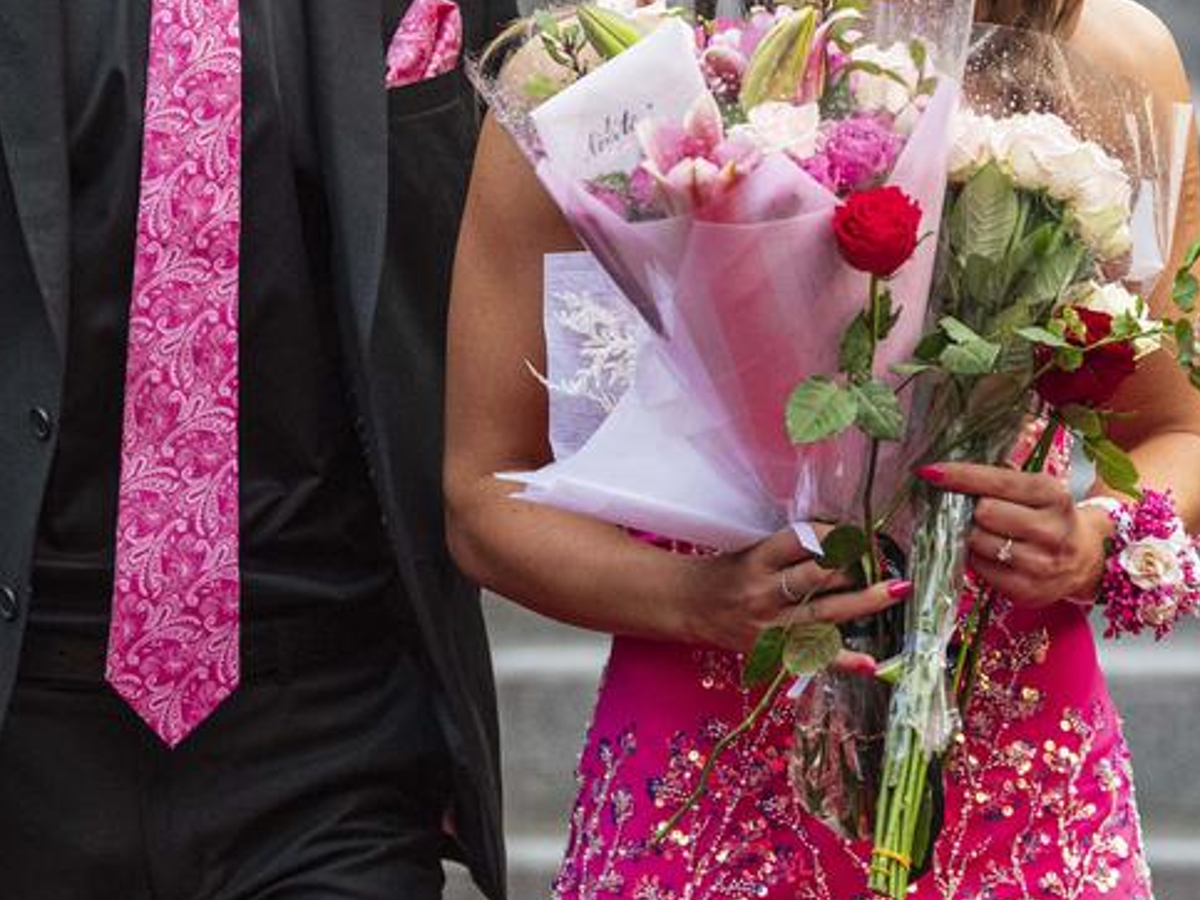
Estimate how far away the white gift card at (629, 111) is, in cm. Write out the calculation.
Opposite edges: (536, 170), (699, 60)
Actual size ~ 14.5 cm
Apparent size = sqrt((699 - 536)**2 + (170 - 60)**2) = 197 px
Focal length ~ 7530 px
Depth = focal length * actual size / apparent size = 7530 * 14.5 / 197 = 554.2 cm
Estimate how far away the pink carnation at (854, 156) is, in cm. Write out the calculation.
Opposite edges: (807, 164), (895, 164)
Actual size ~ 6.3 cm
Apparent size = 895 - 807 = 88 px
Depth = focal length * actual size / apparent size = 7530 * 6.3 / 88 = 539.1 cm
